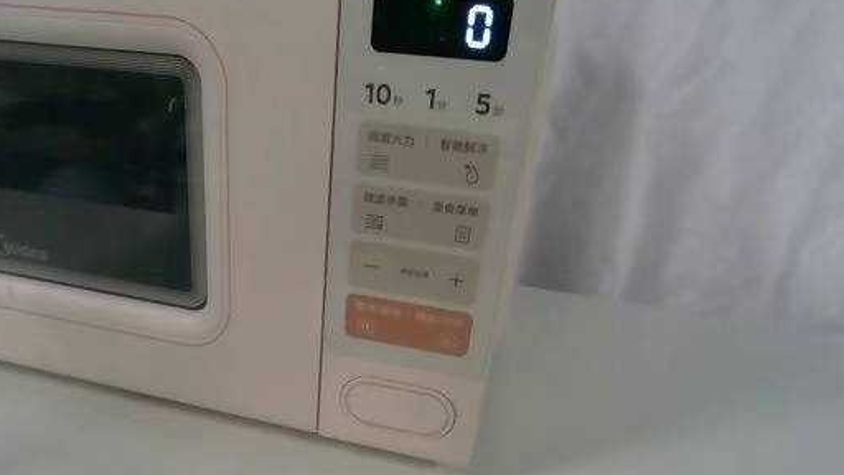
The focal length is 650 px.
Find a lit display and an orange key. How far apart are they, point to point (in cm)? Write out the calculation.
Lit display: at (442, 22), depth ≈ 24.6 cm
Orange key: at (411, 324), depth ≈ 30.3 cm
Gap in the image plane ≈ 11.7 cm
Depth gap = 30.3 − 24.6 = 5.7 cm
Total distance = √(gap in the image plane² + depth gap²) = √(11.7² + 5.7²) = 13.0 cm
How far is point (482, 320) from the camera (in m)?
0.294
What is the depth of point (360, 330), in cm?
31.2
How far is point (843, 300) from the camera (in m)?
0.593
